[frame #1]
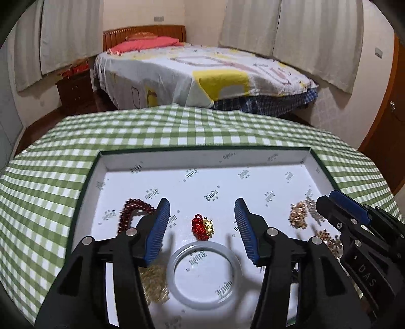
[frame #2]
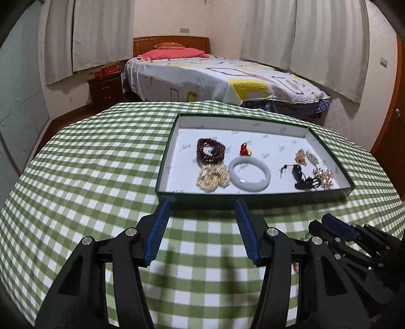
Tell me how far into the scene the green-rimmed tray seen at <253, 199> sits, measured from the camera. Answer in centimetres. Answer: Approximately 17.2 cm
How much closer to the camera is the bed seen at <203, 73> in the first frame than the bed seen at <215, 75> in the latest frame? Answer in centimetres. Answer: 18.1 cm
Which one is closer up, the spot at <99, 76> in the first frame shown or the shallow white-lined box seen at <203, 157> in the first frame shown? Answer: The shallow white-lined box seen at <203, 157> in the first frame shown
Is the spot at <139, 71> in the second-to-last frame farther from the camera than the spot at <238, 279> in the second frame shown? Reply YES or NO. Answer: YES
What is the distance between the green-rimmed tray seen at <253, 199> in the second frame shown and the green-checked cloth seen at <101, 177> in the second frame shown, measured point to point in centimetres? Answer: Approximately 23.2 cm
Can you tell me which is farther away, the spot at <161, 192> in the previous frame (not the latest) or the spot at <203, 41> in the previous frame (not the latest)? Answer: The spot at <203, 41> in the previous frame (not the latest)
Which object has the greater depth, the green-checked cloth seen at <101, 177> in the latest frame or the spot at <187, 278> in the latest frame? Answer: The green-checked cloth seen at <101, 177> in the latest frame
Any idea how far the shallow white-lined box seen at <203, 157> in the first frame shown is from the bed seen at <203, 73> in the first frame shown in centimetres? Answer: Approximately 28.4 cm
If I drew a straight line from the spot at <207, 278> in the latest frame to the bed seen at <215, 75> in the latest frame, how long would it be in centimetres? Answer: Approximately 63.1 cm
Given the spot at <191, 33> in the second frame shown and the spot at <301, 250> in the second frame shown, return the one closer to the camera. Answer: The spot at <301, 250> in the second frame shown
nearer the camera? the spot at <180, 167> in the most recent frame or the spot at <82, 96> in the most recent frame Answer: The spot at <180, 167> in the most recent frame
